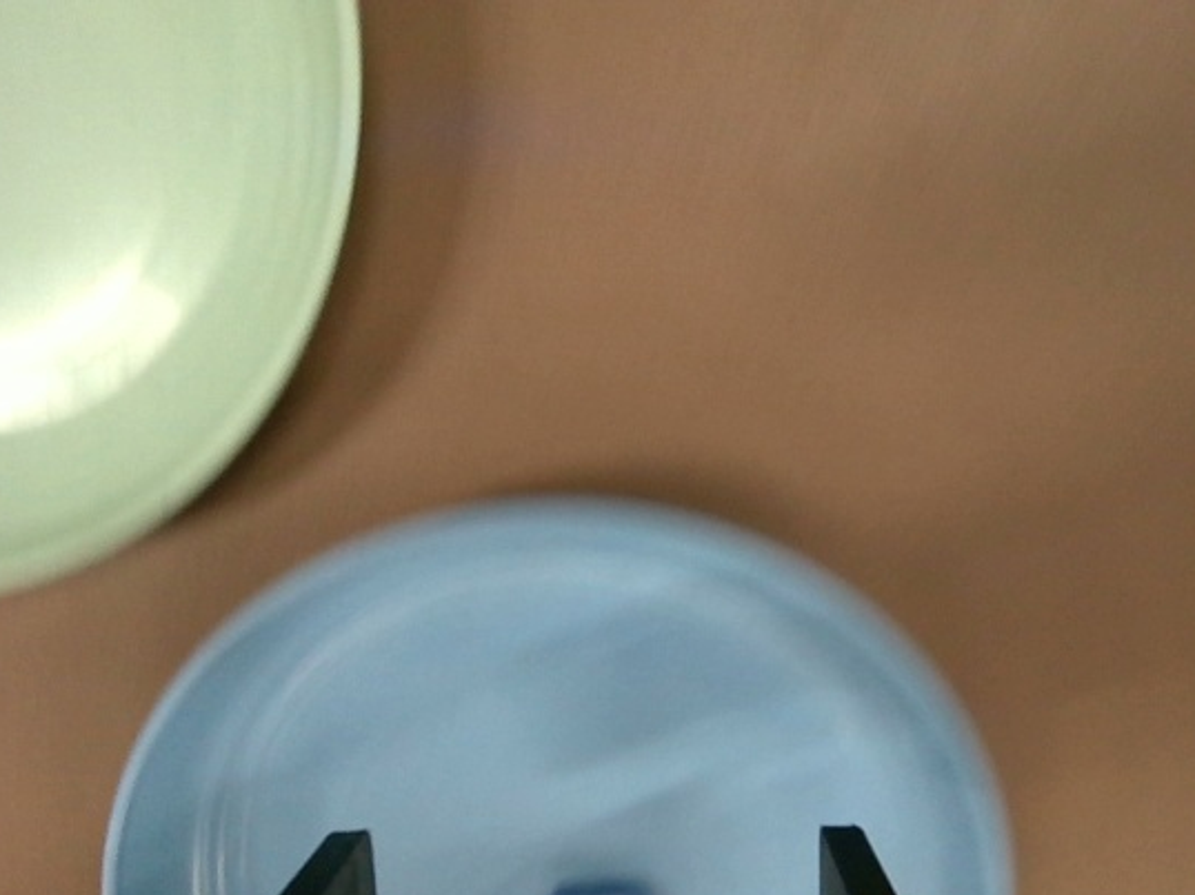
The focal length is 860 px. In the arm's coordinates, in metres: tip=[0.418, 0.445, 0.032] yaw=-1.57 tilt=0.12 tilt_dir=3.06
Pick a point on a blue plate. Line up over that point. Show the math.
Blue plate: pixel (549, 694)
Going straight down, the gripper lands at: (607, 771)
Offset right in the picture ≈ -0.012 m
Offset up in the picture ≈ 0.019 m
Picture right, in the arm's axes = (cos(yaw), sin(yaw)) = (cos(-1.57), sin(-1.57)) = (0.001, -1.000)
Picture up, in the arm's axes = (-sin(yaw), cos(yaw)) = (1.000, 0.001)
Move = offset right × picture right + offset up × picture up = -0.012 × (0.001, -1.000) + 0.019 × (1.000, 0.001) = (0.019, 0.012) m
Target = tip + move = (0.418, 0.445) + (0.019, 0.012) = (0.437, 0.457) m
Distance to move = √(0.019² + 0.012²) = 0.022 m
Lined up to begin with (within 0.02 m)? 0.022 ≥ 0.02, so no
